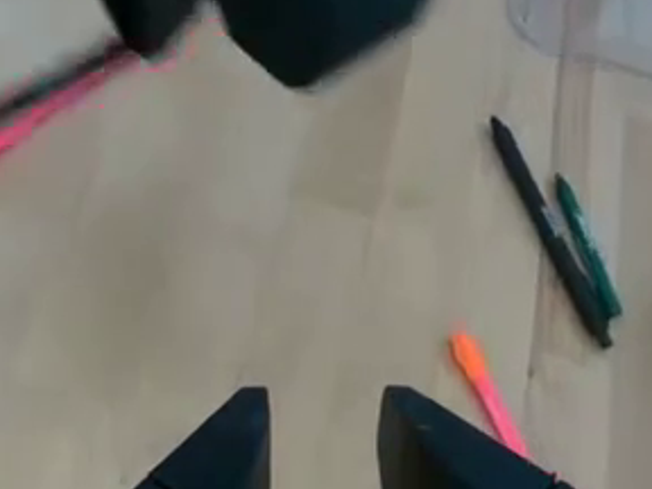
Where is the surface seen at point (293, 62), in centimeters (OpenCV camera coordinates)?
(-1.0, -5.1, 21.0)

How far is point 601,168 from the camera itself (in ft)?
1.510

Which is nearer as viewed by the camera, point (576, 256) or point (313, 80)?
point (313, 80)

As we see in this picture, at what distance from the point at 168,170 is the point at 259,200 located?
48 mm

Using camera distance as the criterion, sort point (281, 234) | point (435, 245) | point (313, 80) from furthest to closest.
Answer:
point (435, 245) > point (281, 234) > point (313, 80)

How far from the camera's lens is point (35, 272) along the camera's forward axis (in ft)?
1.060

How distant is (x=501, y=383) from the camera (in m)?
0.371

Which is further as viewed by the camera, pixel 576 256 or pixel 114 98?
pixel 576 256

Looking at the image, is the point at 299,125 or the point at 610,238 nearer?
the point at 299,125

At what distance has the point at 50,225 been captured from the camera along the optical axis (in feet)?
1.102

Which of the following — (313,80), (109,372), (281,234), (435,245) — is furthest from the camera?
(435,245)

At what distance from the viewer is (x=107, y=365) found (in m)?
0.314

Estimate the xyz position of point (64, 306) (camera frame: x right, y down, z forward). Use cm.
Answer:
(-11.8, 2.8, 32.0)

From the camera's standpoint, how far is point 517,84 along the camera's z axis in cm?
47.0

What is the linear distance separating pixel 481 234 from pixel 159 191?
0.571 feet

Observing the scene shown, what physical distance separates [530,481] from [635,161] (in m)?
0.437

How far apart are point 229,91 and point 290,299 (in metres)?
0.124

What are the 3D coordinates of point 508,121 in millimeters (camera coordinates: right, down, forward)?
(106, -72, 455)

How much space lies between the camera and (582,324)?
0.403m

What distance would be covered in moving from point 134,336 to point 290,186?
0.116 meters

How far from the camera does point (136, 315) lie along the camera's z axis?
0.329 meters

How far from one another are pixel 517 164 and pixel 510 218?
0.034 metres

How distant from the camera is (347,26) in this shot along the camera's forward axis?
0.205m
